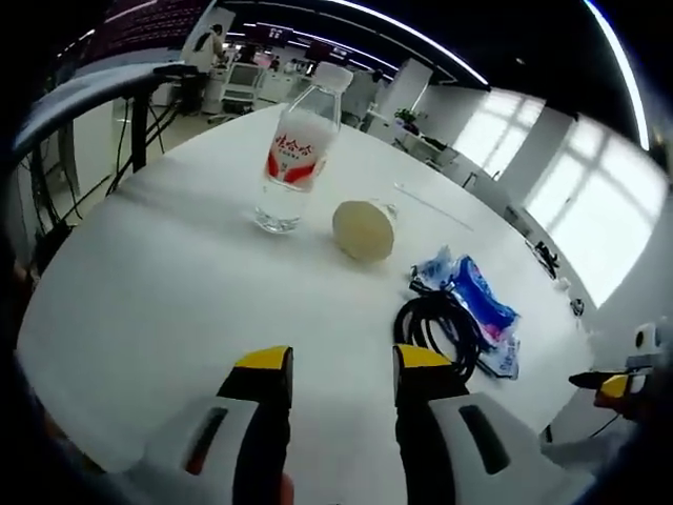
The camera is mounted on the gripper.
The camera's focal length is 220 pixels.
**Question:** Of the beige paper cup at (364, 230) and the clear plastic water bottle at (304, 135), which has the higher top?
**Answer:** The clear plastic water bottle

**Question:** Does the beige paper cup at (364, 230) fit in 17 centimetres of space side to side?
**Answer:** Yes

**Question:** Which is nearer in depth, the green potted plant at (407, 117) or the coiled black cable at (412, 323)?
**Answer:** The coiled black cable

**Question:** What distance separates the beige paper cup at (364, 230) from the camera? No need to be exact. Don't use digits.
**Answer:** Twenty-four centimetres

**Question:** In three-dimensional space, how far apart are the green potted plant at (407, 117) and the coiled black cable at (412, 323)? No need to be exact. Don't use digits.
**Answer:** Four hundred four centimetres

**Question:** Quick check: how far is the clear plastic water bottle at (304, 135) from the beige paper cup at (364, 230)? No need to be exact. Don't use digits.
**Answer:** Twelve centimetres

